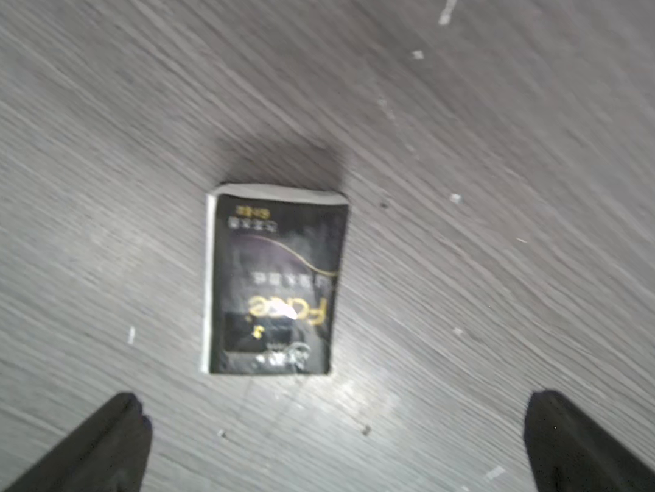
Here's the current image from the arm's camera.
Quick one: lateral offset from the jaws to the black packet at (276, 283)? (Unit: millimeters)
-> left 17 millimeters
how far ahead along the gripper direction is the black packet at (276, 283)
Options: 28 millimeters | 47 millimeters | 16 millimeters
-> 47 millimeters
